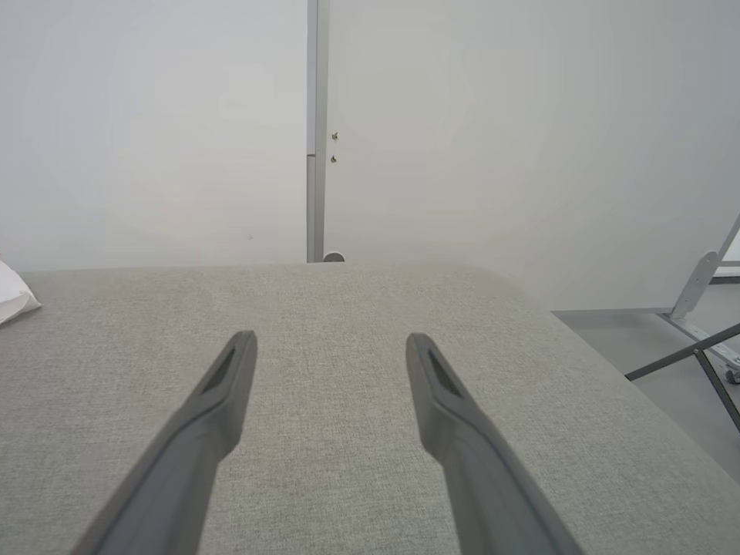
| lens-to-spot at <413, 253> distance | 827 mm |
| the spot at <47, 298> distance to camera | 323 mm |
| nearer to lens (the spot at <39, 169> / the spot at <646, 69>) | The spot at <39, 169> |
| nearer to lens (the spot at <563, 355> / the spot at <581, 320>) | The spot at <563, 355> |
